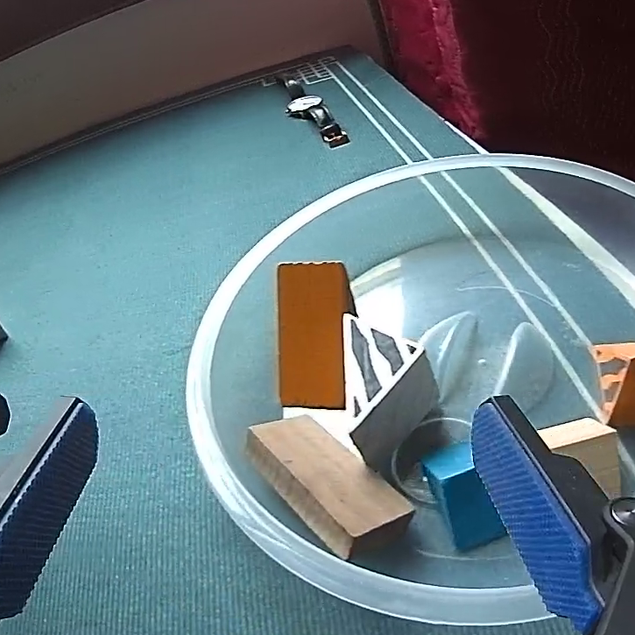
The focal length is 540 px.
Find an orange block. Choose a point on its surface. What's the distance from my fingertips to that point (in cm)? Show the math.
Where the fingertips would meet: at (292, 401), depth ≈ 12.9 cm
Orange block: at (311, 295), depth ≈ 21.7 cm
Forward = object depth - fingertip depth = 21.7 - 12.9 = 8.8 cm
Right of the fingertips ≈ 0.8 cm
Down from the fingertips ≈ -1.9 cm
Straight-line distance = sqrt(forward^2 + right^2 + down^2) = sqrt(8.8^2 + 0.8^2 + (-1.9)^2) = 9.0 cm
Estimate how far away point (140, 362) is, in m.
0.265
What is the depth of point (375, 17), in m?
0.506
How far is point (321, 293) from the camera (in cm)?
21.6
